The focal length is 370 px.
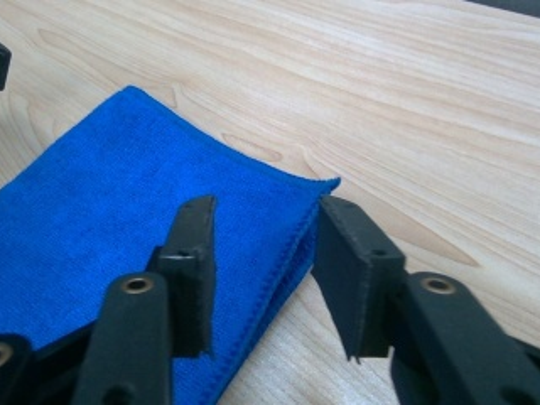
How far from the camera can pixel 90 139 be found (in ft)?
0.607

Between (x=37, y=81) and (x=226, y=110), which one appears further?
(x=37, y=81)

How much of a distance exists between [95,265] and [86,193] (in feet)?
0.129

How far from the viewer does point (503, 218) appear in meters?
0.168

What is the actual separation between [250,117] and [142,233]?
0.294 feet

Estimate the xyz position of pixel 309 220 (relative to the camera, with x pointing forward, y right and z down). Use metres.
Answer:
(0.163, 0.017, 0.008)

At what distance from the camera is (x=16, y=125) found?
8.23 inches

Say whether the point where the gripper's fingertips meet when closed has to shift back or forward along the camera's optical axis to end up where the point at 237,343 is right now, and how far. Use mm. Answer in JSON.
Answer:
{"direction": "forward", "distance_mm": 23}

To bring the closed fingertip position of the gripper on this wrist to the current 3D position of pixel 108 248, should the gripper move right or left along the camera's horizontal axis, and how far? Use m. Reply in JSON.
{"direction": "left", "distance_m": 0.070}

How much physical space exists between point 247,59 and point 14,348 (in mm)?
217

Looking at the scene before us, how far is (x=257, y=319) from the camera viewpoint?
140mm

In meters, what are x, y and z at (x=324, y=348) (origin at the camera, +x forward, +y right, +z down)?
(0.139, 0.020, 0.054)

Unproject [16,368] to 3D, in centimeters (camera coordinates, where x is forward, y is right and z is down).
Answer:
(5.0, -3.7, 2.4)

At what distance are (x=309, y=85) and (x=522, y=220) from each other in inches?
4.97

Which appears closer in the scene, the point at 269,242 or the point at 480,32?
the point at 269,242

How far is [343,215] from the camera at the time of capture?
92mm

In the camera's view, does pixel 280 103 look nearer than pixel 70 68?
Yes

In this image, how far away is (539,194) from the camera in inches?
6.87

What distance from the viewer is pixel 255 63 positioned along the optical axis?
9.20 inches

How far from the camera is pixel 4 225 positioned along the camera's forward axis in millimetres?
162

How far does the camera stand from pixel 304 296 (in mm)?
150

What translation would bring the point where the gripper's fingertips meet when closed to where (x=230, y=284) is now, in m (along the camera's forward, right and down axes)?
(0.036, -0.014, 0.027)

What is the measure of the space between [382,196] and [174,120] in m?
0.111

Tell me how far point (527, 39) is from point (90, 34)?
291mm

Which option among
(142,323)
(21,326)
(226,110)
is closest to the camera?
(142,323)

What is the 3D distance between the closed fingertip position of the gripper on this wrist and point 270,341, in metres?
0.054

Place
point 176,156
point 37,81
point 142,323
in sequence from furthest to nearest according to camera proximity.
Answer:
point 37,81 → point 176,156 → point 142,323
